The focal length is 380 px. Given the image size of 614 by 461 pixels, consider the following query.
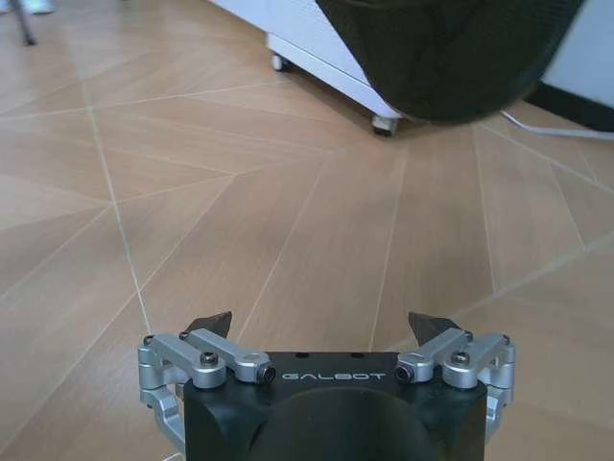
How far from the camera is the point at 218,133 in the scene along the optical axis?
2.351 feet

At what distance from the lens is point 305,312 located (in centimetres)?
42.3

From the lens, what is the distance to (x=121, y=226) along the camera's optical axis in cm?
50.3

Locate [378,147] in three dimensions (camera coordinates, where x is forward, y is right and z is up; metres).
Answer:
(0.733, 0.149, 0.168)

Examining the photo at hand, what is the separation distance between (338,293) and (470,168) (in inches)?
16.38

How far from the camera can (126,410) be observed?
1.077 feet

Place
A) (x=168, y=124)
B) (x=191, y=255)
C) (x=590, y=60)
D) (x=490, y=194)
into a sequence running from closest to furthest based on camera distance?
(x=191, y=255)
(x=490, y=194)
(x=168, y=124)
(x=590, y=60)

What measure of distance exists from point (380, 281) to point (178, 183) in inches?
13.50

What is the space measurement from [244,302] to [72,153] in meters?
0.438

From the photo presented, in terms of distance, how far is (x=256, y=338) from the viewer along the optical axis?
395mm

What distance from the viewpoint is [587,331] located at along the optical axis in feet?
1.398

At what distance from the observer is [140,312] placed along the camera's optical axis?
1.328 ft

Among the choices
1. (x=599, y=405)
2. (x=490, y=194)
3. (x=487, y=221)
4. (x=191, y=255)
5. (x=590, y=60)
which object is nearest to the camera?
(x=599, y=405)

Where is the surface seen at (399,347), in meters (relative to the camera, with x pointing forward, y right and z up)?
(0.401, 0.104, -0.121)

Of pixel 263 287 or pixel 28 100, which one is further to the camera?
pixel 28 100

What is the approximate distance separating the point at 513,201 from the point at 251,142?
1.531 ft

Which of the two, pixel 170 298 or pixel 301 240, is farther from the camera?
pixel 301 240

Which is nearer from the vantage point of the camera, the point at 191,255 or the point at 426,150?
the point at 191,255

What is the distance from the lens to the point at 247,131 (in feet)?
2.395

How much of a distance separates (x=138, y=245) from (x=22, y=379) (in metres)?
0.187

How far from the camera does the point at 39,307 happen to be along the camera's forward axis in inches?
15.65

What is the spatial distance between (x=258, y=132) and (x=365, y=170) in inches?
8.83

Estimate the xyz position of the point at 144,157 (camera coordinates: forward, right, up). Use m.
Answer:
(0.635, -0.267, 0.128)
